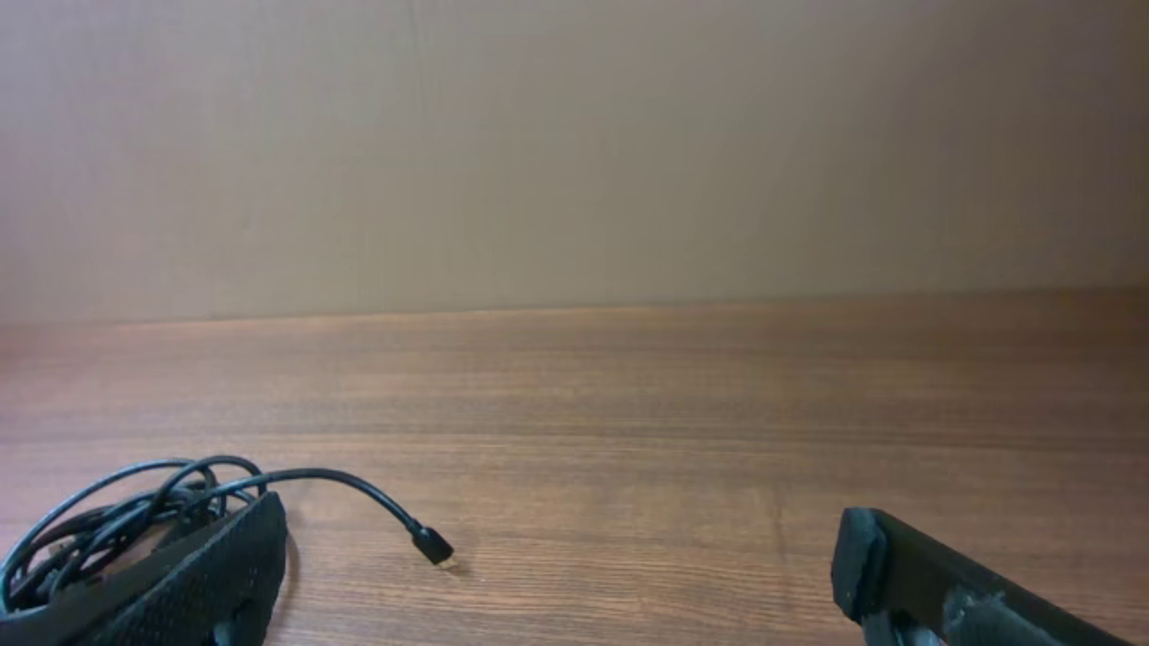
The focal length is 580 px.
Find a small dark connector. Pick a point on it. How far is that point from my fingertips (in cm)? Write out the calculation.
Where the fingertips would meet: pixel (567, 535), depth ≈ 9.5 cm
Small dark connector: pixel (428, 541), depth ≈ 32.0 cm
Ahead = object depth − fingertip depth = 32.0 − 9.5 = 22.5 cm
Right of the fingertips ≈ -7.7 cm
Down from the fingertips ≈ 8.6 cm
Distance = √(ahead² + right² + down²) = √(22.5² + (-7.7)² + 8.6²) = 25.3 cm
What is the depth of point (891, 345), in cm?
50.7
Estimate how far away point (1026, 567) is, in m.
0.294
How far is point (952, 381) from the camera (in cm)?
45.0
